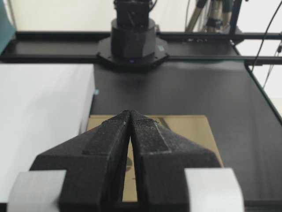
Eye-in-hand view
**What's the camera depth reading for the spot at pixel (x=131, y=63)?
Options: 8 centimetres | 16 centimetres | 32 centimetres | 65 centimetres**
65 centimetres

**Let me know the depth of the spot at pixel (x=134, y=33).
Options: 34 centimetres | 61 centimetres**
61 centimetres

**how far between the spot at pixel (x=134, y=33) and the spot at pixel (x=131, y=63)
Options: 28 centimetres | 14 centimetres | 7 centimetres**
7 centimetres

